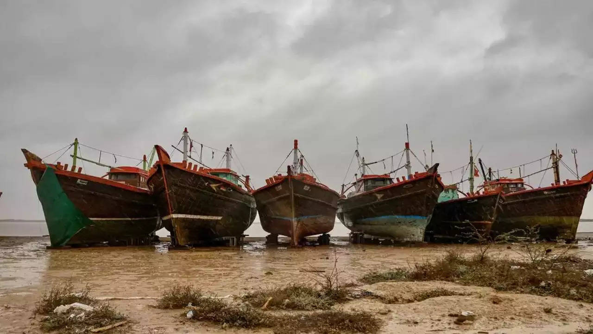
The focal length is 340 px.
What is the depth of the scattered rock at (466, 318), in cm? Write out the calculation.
Endpoints: (454, 321), (475, 316)
True size ≈ 27.3 cm
Size in pixels = √((475 − 454)² + (321 − 316)²) = 22 px
Distance = focal length × true size ÷ size in pixels = 340 × 27.3 ÷ 22 = 421.9 cm
